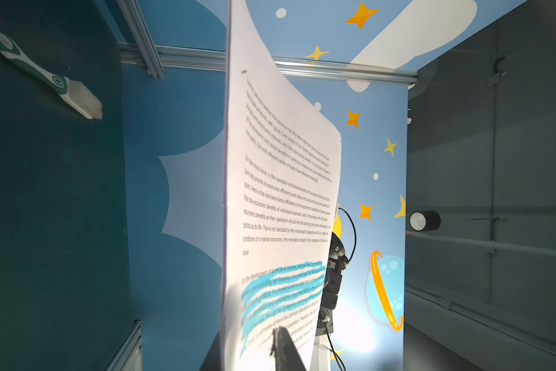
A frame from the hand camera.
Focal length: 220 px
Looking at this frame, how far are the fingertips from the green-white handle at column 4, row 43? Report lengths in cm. 37
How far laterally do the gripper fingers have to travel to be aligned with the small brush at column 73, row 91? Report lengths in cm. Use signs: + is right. -27
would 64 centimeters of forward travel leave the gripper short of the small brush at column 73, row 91 no
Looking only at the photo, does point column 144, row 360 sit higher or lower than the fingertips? lower
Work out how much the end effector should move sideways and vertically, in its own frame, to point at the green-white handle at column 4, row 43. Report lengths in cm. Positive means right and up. -27, 13
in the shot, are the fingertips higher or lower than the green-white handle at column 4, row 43 lower
